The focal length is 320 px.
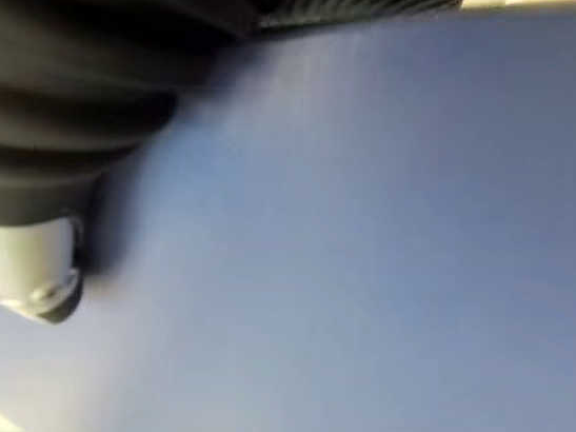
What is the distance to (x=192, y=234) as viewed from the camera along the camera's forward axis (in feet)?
0.325

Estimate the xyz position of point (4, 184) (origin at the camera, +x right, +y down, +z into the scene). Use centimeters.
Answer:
(-6.6, -0.7, 7.4)

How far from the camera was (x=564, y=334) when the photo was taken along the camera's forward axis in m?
0.065

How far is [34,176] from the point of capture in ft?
0.243

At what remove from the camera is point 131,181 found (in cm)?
10.0

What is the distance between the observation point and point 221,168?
3.41 inches

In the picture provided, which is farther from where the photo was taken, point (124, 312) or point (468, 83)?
point (124, 312)

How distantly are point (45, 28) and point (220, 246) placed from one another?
0.217ft

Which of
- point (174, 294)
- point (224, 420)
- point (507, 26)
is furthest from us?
point (224, 420)

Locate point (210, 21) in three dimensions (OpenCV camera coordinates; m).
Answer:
(-0.015, -0.038, 0.064)

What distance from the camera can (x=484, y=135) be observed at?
6.9 cm

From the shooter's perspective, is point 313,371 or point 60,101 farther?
point 313,371

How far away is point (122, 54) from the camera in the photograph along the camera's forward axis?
0.200ft

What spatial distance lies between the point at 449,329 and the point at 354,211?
0.122 ft

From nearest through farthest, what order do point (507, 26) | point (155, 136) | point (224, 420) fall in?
point (507, 26)
point (155, 136)
point (224, 420)

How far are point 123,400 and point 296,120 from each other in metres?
0.199

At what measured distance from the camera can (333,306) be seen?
8.5 cm

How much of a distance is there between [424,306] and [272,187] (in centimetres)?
4.8

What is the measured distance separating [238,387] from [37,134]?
0.117m

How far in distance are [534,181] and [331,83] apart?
0.047 m

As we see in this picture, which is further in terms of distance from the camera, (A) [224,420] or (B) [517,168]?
(A) [224,420]

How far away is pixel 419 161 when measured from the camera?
0.221ft

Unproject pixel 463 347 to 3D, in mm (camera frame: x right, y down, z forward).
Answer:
(43, 32, 76)
